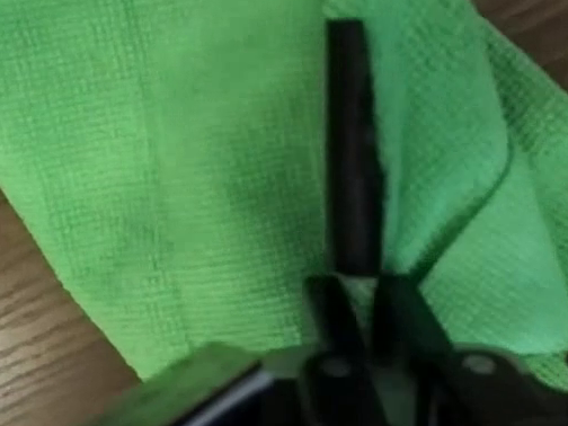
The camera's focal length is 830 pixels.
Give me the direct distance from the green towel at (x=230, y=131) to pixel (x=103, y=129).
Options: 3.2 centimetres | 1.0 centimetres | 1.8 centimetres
3.2 centimetres
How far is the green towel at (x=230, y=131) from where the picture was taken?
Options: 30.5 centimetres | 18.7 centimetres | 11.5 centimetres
18.7 centimetres
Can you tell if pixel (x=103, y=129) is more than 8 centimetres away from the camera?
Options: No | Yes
Yes
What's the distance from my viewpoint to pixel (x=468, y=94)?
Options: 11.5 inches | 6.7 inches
6.7 inches
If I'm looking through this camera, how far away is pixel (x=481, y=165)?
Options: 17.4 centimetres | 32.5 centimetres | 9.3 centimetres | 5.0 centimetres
17.4 centimetres
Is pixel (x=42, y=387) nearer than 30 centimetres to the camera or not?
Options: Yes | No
Yes
